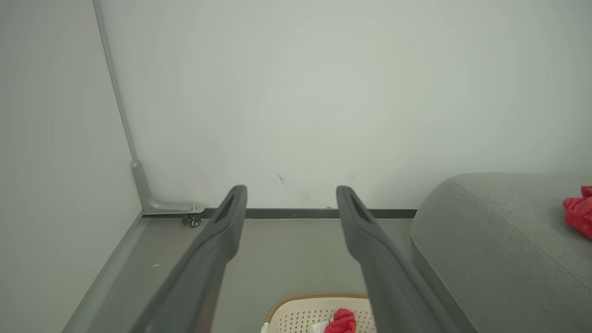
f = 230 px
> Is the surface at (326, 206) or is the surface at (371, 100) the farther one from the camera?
The surface at (326, 206).
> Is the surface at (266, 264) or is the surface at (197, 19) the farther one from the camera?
The surface at (266, 264).
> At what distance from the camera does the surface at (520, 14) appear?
61.3cm.
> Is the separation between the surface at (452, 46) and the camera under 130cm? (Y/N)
Y.
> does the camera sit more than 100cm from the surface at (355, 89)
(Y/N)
N.
